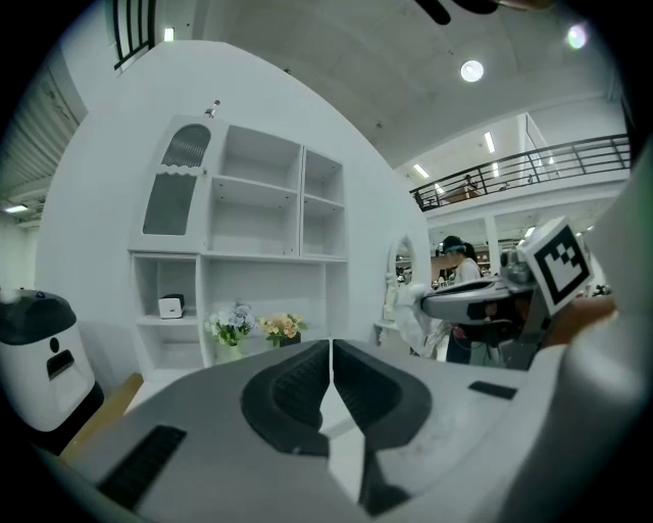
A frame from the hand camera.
A string stretched from the surface at <350, 342> to the surface at <343, 197> would measure 0.903 m.
The surface at <371, 139> is farther from the camera than the surface at <350, 342> by 4.138 m.
The camera's distance to the surface at <324, 284> comes out to 1.047 m.
Straight-line distance, the surface at <412, 135> to the surface at <371, 139>: 1.340 m.
Comparing the surface at <255, 129> with the surface at <412, 135>, the object at greater depth is the surface at <412, 135>.
The depth of the surface at <343, 197> is 0.880 m.
From the viewpoint of this photo, the surface at <449, 317> is 0.143 m away.
Measured point to point, the surface at <255, 129> and the surface at <449, 317> are 1.006 m apart.
